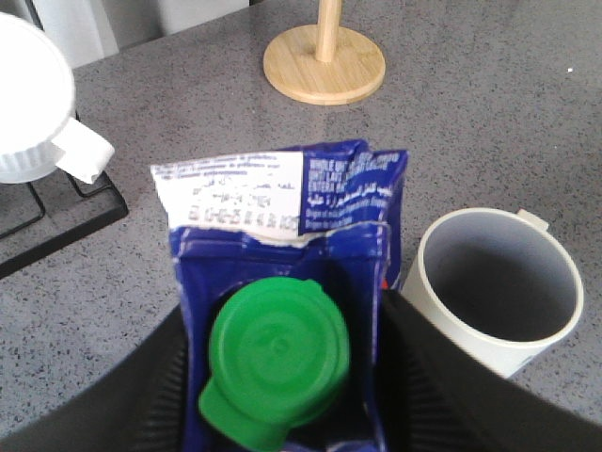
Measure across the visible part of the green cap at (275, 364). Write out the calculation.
Real size ~ 2.7 cm
Edge pixels: (208, 352), (346, 378)
Size in pixels = sqrt((346 - 208)**2 + (378 - 352)**2) = 140 px
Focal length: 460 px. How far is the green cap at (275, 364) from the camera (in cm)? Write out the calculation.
Distance from the camera = focal length * real size / size in pixels = 460 * 2.7 / 140 = 8.9 cm
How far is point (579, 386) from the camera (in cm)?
30.0
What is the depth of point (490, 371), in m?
0.078
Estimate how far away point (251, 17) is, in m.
0.576
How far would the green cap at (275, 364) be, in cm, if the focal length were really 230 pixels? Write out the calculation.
Distance from the camera = focal length * real size / size in pixels = 230 * 2.7 / 140 = 4.4 cm
